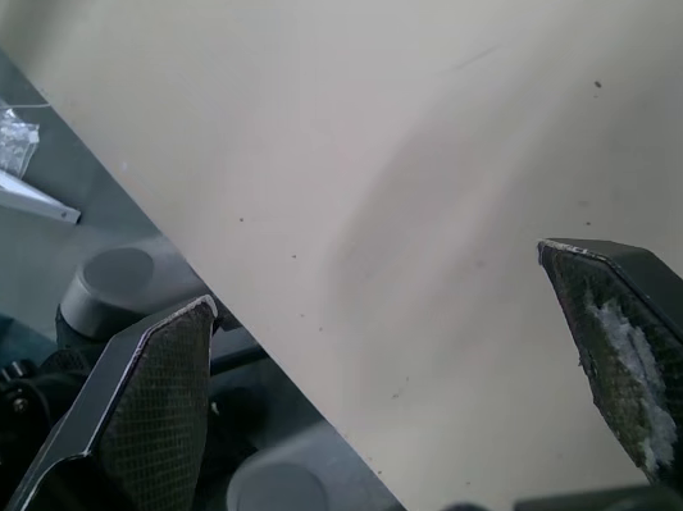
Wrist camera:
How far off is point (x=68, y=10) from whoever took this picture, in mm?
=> ~293 millimetres.
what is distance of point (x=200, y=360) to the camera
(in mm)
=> ~95 millimetres.
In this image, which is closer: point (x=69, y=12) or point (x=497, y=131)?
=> Point (x=497, y=131).
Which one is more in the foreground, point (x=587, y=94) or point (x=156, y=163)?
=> Point (x=587, y=94).
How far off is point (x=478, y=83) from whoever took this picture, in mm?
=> ~167 millimetres.
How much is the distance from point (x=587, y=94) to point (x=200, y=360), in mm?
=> ~132 millimetres.
